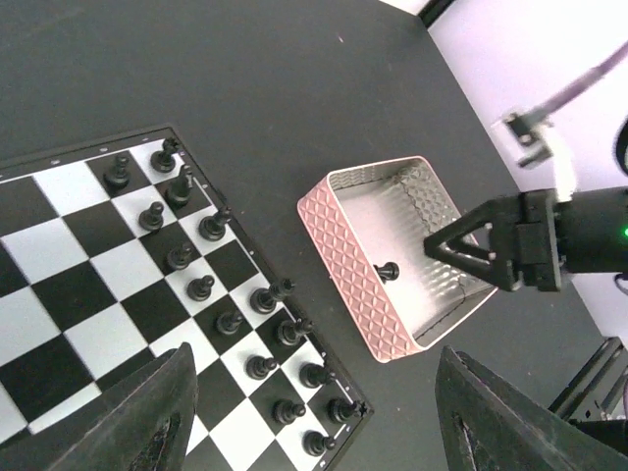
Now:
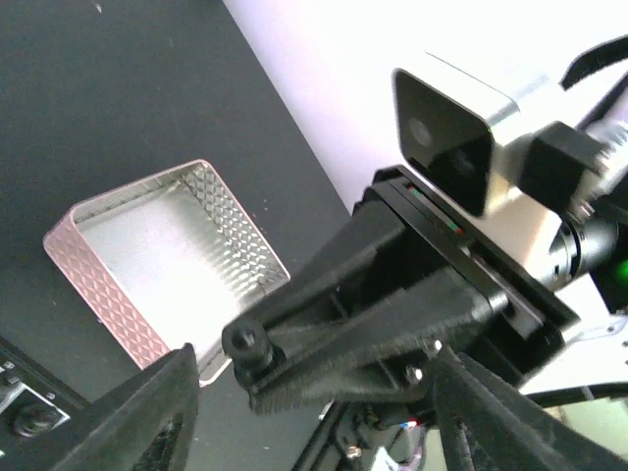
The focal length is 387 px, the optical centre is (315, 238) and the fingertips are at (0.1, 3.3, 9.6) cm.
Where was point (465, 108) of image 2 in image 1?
out of view
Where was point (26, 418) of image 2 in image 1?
[288, 329]
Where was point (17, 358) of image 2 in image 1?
[279, 283]
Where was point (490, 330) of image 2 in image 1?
out of view
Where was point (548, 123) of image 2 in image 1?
out of view
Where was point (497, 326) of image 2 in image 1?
out of view
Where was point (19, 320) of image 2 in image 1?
[278, 259]
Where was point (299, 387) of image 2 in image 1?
out of view
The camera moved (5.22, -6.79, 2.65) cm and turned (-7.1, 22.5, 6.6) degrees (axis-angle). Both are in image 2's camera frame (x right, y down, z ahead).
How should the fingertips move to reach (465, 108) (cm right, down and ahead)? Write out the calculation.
Same point in image 1: out of view, so can't triangulate
Depth by eye: about 10.1 cm
Right of the camera = (x - centre x) * depth / focal length = (465 - 315) * 10.1 / 387 = 3.9 cm
Down from the camera = (y - centre y) * depth / focal length = (108 - 238) * 10.1 / 387 = -3.4 cm
From the fingertips = (right, down, depth) - fingertips = (3.9, -3.4, 10.1) - (0.1, 3.3, 9.6) = (3.8, -6.7, 0.5) cm
Between the fingers? no
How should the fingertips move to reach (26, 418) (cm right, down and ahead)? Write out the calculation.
Same point in image 1: (288, 329)
Lens distortion: small
Corrected for the turn = (288, 329) rotated by (7.1, -22.5, -6.6) degrees = (134, 298)
Shift in y = 298 - 418 = -120 px
Pixels from centre = 298 - 238 = 60 px
Depth = (focal length * move down - pixels from centre * move ahead) / shift = (387 * (-6.79) - 60 * 2.65) / (-120) = (-2627.73 - 159) / (-120) = -2786.73 / (-120) = 23.2 cm
Right of the camera: about -17.5 cm
Down from the camera: about 11.0 cm
From the fingertips = (right, down, depth) - fingertips = (-17.5, 11.0, 23.2) - (0.1, 3.3, 9.6) = (-17.6, 7.7, 13.6) cm
Between the fingers? no
